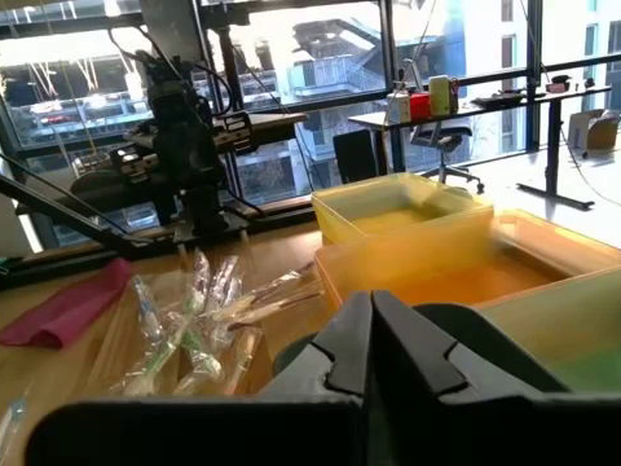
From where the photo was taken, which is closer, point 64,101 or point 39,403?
point 39,403

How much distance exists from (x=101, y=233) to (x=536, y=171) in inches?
155.12

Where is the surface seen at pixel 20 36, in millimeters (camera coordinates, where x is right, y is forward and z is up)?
(-2035, 3046, 1377)

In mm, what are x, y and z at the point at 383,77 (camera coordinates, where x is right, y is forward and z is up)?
(662, 3728, 1401)

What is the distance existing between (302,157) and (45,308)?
316.9 centimetres

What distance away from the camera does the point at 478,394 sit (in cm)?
5.5

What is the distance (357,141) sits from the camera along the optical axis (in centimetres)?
351.6

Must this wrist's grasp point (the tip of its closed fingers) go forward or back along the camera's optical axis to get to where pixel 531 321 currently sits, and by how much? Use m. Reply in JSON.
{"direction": "forward", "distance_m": 0.209}

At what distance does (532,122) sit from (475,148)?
716mm

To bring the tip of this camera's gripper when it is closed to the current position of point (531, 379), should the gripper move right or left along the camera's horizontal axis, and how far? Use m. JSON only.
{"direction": "right", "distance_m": 0.107}

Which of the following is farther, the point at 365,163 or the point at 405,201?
the point at 365,163

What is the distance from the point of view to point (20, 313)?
58.9 centimetres

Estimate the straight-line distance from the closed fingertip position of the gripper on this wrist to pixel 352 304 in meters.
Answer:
0.016

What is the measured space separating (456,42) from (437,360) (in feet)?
14.286

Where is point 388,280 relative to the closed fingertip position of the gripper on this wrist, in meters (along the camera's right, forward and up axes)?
(0.079, 0.402, -0.040)

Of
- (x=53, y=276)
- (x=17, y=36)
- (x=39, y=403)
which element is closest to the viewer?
(x=39, y=403)

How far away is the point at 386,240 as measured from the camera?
501mm

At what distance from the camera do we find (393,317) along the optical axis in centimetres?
8.5

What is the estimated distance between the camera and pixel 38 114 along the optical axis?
3200 millimetres

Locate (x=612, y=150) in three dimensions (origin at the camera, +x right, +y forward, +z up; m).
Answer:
(3.074, 4.050, 0.836)

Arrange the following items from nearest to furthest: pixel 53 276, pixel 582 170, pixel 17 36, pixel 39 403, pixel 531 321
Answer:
pixel 531 321, pixel 39 403, pixel 53 276, pixel 17 36, pixel 582 170

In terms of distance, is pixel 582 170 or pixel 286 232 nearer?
pixel 286 232

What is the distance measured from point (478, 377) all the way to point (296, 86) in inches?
148.58

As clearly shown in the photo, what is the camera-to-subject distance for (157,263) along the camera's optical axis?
69.4 centimetres

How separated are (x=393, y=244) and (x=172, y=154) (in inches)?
12.06

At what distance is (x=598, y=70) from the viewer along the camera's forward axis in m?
4.362

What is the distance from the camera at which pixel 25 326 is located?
1.786ft
